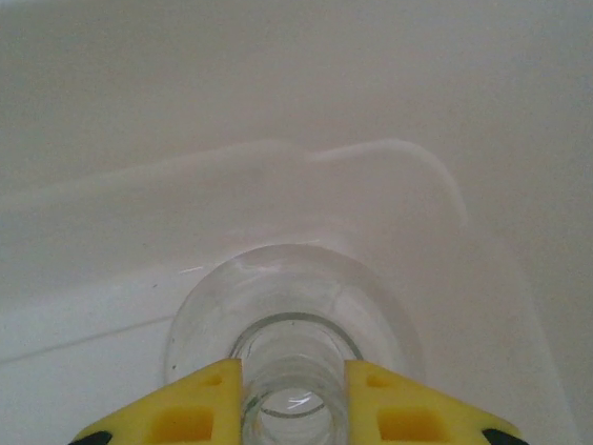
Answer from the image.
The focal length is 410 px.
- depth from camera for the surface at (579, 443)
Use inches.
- 8.6 in
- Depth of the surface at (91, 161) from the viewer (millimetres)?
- 212 mm
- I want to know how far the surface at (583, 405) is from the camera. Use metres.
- 0.222 m
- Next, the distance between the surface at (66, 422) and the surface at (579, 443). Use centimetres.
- 26.1 cm
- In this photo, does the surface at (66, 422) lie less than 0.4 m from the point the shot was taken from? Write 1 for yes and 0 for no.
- 1
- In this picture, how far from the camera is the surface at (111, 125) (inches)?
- 8.5 in
